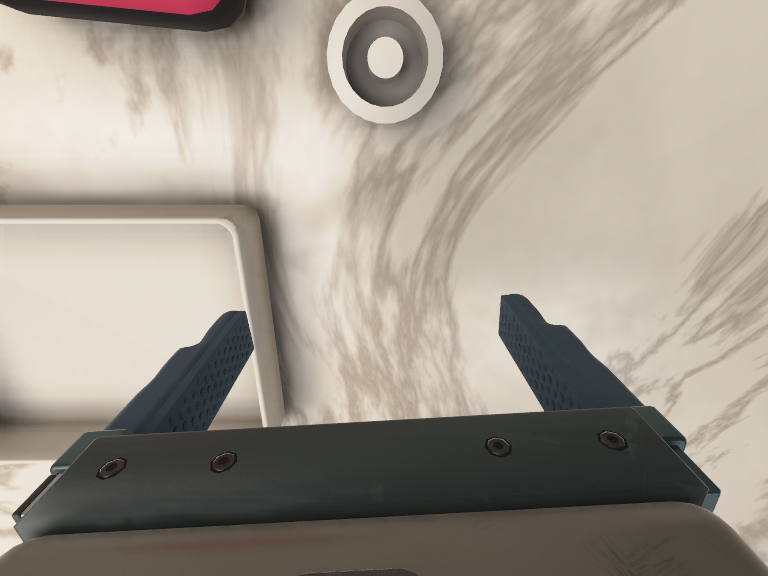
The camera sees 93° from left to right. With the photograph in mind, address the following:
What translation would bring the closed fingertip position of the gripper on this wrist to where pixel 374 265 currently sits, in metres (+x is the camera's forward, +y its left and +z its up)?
(0.095, 0.002, 0.031)

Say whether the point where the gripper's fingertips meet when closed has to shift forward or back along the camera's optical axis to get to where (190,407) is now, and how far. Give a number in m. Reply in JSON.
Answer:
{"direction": "back", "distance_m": 0.052}

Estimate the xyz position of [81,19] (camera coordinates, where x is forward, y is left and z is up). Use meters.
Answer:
(0.182, 0.151, 0.134)

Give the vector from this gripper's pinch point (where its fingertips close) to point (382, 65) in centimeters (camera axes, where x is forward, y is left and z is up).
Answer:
(2.2, -0.4, 12.8)

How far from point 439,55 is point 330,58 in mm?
56

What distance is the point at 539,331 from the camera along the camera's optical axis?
12.8cm

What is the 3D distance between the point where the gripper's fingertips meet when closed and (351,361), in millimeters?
134

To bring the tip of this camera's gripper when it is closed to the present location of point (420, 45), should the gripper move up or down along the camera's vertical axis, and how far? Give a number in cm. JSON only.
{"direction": "up", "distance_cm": 14.8}

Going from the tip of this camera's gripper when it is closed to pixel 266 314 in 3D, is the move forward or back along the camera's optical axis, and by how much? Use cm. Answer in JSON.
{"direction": "forward", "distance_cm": 9.0}

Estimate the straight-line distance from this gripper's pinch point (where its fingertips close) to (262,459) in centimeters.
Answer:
9.9

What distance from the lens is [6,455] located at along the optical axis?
0.881 ft

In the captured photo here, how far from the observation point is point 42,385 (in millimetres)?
290

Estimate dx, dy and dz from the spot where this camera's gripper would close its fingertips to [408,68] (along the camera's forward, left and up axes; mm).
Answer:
(44, -18, 140)

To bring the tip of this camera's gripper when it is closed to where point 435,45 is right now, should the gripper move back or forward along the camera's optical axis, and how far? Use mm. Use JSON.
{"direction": "forward", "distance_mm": 22}

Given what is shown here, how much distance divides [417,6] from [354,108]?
0.181 ft

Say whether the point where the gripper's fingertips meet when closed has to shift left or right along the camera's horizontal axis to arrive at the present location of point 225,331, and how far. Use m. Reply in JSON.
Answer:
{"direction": "left", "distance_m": 0.057}

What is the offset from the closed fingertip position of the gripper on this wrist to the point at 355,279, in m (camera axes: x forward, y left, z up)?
(0.099, 0.016, 0.021)

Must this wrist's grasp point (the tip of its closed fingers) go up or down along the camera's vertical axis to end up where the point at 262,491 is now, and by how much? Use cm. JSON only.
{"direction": "down", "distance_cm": 1.9}

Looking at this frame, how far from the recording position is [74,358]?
0.28m

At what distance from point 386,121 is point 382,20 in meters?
0.05
